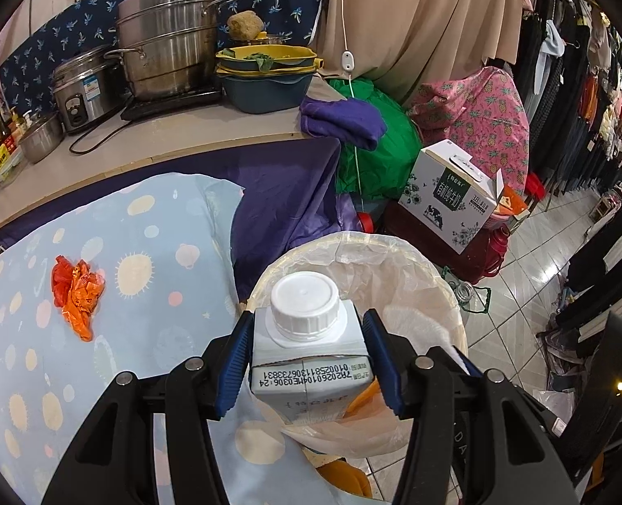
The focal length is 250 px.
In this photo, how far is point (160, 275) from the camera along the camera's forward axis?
10.99 inches

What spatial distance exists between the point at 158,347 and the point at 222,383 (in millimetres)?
222

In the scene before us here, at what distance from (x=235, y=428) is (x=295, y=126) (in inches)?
20.34

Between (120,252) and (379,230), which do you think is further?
(379,230)

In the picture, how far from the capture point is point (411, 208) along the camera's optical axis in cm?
76.1

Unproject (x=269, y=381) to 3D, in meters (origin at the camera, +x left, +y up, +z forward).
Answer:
(0.015, -0.046, 0.081)

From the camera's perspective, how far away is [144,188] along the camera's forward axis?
1.218 ft

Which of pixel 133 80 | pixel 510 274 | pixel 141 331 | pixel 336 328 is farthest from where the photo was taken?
pixel 510 274

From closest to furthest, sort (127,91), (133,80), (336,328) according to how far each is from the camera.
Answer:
(336,328)
(133,80)
(127,91)

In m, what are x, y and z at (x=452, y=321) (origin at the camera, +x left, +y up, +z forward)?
(-0.167, -0.083, 0.257)

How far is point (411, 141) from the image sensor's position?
0.703m

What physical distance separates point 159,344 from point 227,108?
53.7 cm

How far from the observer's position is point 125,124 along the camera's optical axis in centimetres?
47.5

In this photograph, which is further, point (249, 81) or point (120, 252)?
point (249, 81)

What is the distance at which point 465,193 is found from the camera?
0.585 m

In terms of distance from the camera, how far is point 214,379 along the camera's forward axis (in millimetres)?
71

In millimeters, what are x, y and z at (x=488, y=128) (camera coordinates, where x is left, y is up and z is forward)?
(-718, 493, 734)

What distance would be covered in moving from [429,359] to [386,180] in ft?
2.279

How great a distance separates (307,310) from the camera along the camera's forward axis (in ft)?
0.291

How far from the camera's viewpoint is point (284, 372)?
0.083m

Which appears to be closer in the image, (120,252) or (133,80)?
(120,252)

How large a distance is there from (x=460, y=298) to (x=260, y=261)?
651 mm

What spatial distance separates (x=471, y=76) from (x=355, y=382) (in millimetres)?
1049
